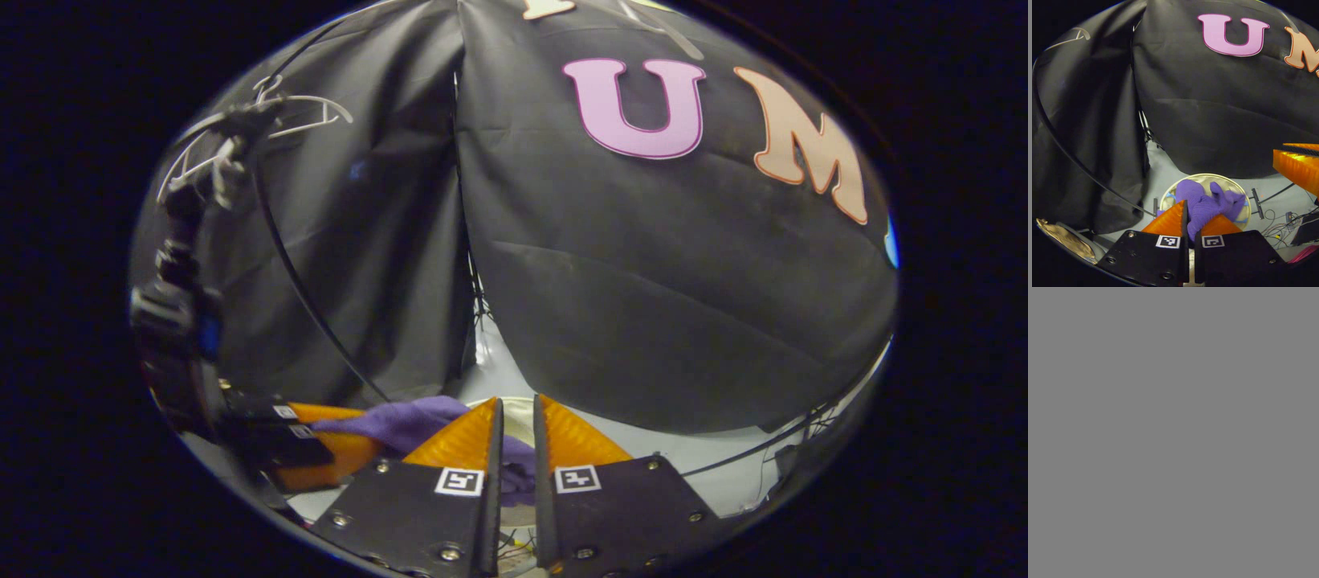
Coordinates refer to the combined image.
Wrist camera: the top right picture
- Depth of the spot at pixel <1171, 230> from the viewer? Answer in centimeters.
= 7.9
- Quick one: depth of the spot at pixel <1175, 123>? Answer in centimeters.
= 60.6
- Is the spot at pixel <1095, 161> set back farther from the camera than the spot at pixel <1128, 226>?
= no
- What distance separates the spot at pixel <1151, 158> from the camera? Answer in centimeters.
= 93.7
- Could you estimate how far the spot at pixel <1189, 56> is from the camera? Answer in centimeters.
= 38.0
- I want to know how far the spot at pixel <1188, 137> is from the camera. Answer in centimeters.
= 64.4
- Estimate the distance that separates the spot at pixel <1189, 56> and the spot at pixel <1151, 158>. Answer in centimeters.
= 78.4
- What's the length of the vector from the spot at pixel <1175, 123> to the spot at pixel <1188, 137>? Answer in centimeters.
= 10.7
